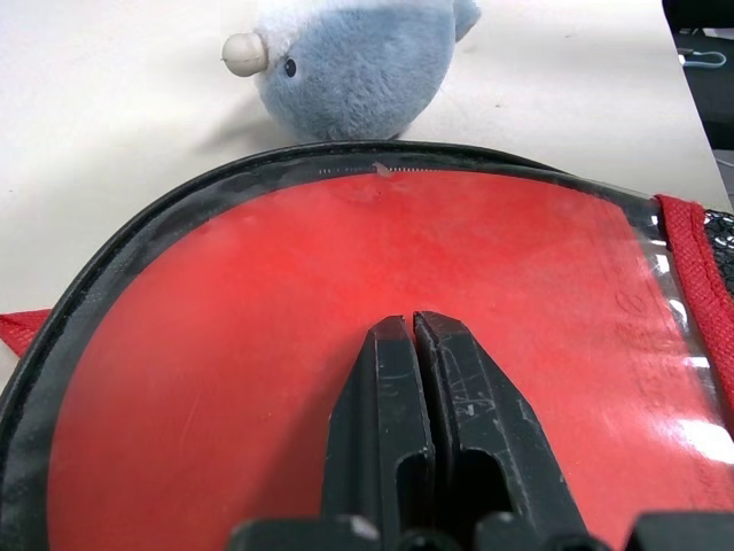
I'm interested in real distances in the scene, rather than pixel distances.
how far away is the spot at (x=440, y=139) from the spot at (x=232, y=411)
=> 5.8 inches
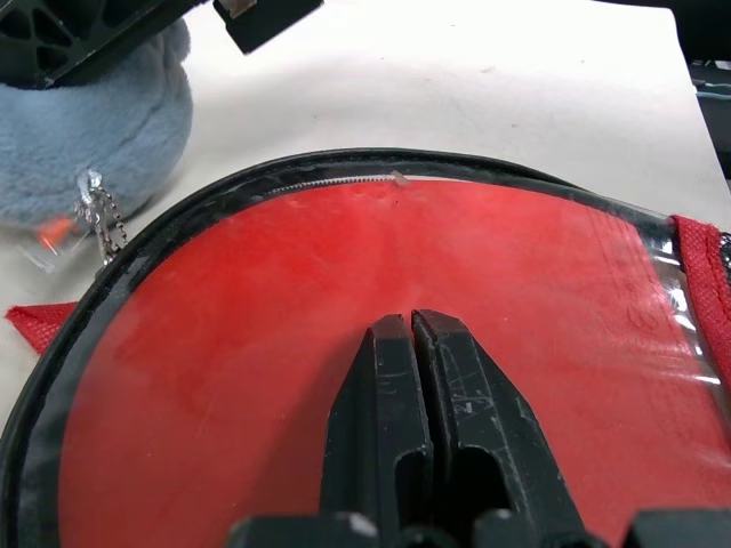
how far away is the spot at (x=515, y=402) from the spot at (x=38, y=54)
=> 5.4 inches
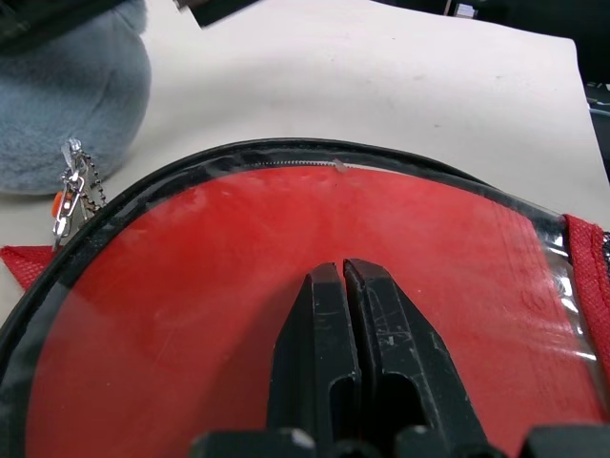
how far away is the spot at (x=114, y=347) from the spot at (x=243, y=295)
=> 1.4 inches
